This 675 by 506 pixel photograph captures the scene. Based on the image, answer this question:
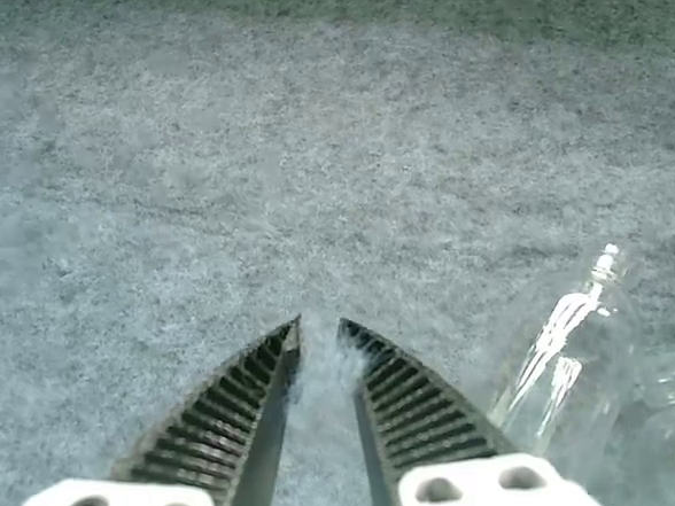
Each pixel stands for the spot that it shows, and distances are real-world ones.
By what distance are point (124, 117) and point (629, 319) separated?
9.48 inches

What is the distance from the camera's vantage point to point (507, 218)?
21.4 centimetres

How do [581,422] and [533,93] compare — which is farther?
[533,93]

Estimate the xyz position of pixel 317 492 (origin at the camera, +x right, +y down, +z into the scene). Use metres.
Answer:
(-0.007, 0.078, 0.169)

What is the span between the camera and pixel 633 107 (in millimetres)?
238

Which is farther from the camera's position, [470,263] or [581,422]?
[470,263]

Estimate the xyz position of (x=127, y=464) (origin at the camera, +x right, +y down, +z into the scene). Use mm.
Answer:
(-33, 34, 82)

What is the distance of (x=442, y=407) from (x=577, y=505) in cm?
3.0

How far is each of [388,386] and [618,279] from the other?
0.135m

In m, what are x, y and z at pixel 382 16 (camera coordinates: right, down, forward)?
(0.024, -0.127, 0.281)

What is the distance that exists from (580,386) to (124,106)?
24.1cm

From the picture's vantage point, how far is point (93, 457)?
0.587 ft

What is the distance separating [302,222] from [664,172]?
153 mm

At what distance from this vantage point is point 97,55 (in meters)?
0.283

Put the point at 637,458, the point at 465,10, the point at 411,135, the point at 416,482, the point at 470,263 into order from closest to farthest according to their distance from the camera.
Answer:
1. the point at 416,482
2. the point at 637,458
3. the point at 470,263
4. the point at 411,135
5. the point at 465,10

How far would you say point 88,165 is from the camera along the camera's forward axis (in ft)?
0.802

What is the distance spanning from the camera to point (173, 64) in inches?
10.82

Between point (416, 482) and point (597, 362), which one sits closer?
point (416, 482)

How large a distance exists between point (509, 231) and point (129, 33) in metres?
0.232

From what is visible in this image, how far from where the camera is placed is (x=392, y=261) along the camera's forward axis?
208 millimetres

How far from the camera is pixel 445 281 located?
20.2 centimetres

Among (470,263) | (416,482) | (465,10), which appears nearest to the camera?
(416,482)

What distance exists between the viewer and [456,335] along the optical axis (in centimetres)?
19.1
